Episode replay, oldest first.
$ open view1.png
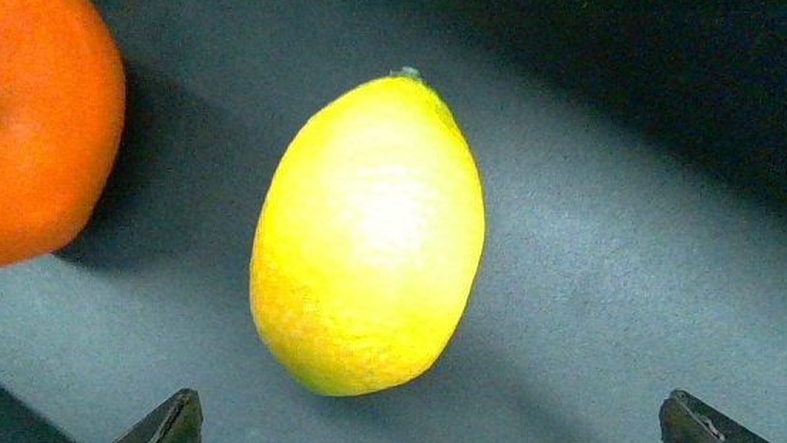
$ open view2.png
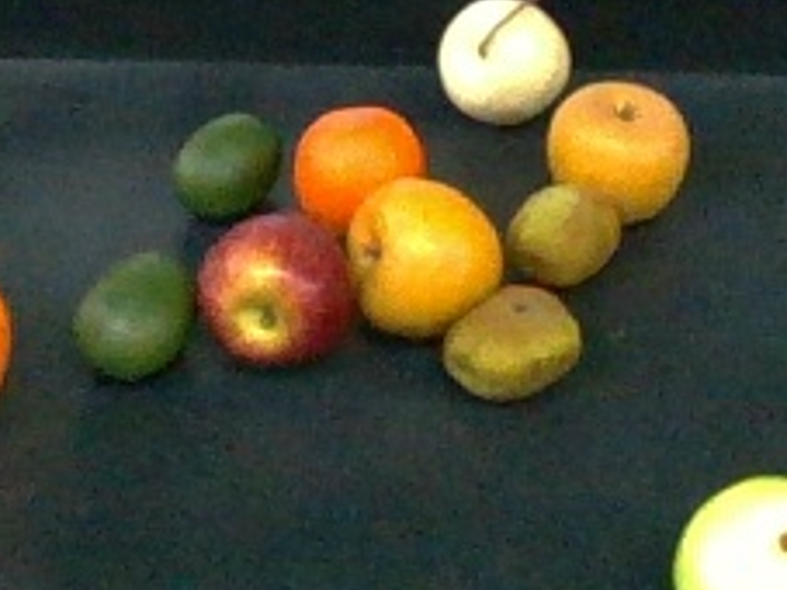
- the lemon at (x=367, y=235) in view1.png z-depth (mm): 124
